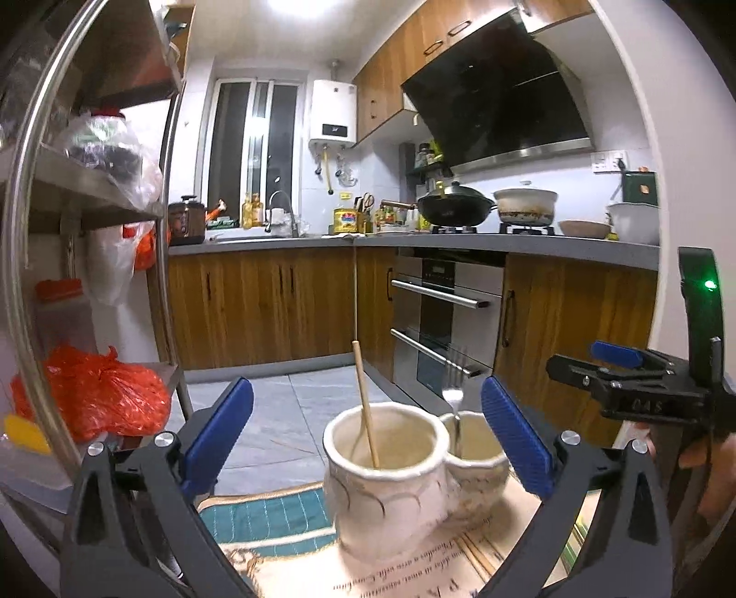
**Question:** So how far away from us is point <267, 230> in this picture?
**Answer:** Around 1752mm

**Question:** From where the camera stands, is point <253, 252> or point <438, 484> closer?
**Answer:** Point <438, 484>

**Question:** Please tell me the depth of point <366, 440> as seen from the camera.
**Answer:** Around 202mm

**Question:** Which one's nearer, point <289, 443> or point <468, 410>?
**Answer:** Point <468, 410>

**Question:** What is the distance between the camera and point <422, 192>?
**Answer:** Around 1824mm

